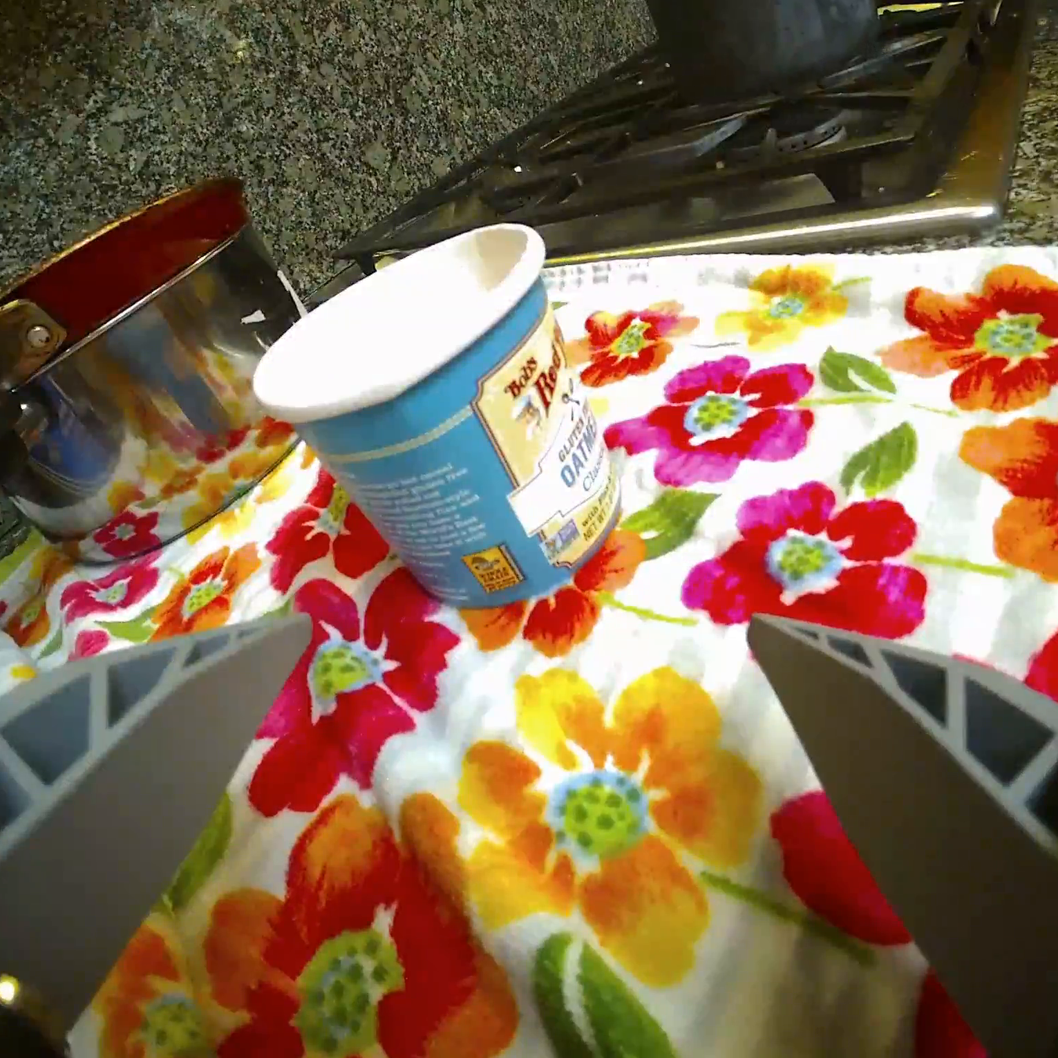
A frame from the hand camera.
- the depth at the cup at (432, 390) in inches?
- 5.8 inches.
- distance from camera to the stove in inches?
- 10.7 inches.
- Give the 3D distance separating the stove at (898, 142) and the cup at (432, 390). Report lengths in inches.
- 9.8 inches.
